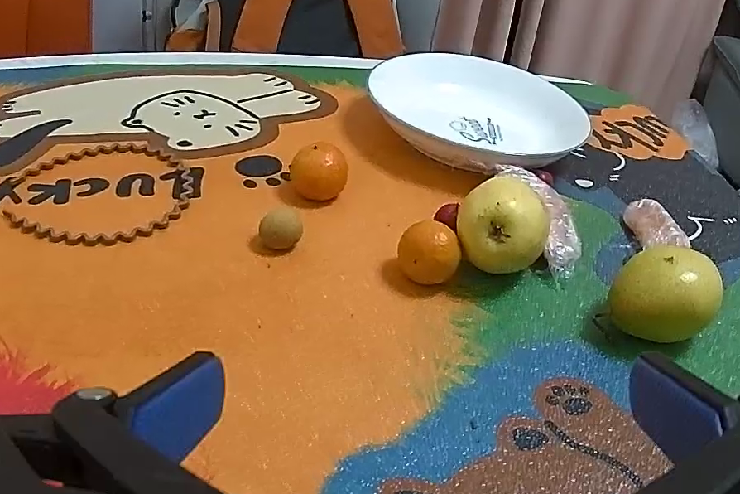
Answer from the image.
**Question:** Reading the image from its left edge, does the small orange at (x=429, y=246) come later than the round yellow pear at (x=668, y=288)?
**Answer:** no

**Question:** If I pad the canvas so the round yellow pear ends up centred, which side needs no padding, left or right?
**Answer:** left

